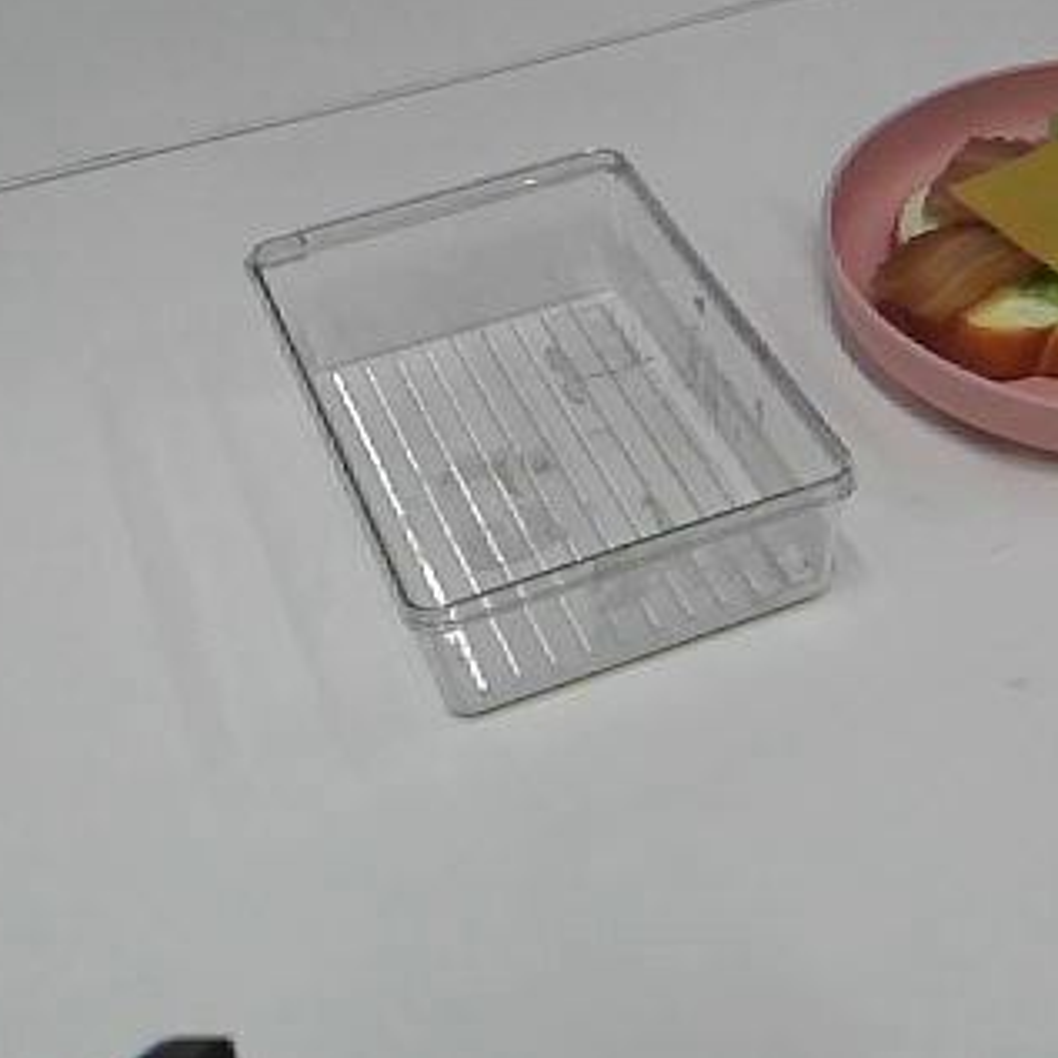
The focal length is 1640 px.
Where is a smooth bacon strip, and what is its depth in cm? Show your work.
Location: (939, 275)
Edge pixels: (882, 303), (1007, 241)
Size in pixels = √((1007 − 882)² + (303 − 241)²) = 140 px
Physical size ≈ 4.6 cm
Distance from the camera = focal length × physical size / size in pixels = 1640 × 4.6 / 140 = 53.9 cm
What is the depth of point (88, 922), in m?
0.430
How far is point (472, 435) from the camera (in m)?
0.551
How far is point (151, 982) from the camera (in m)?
0.418
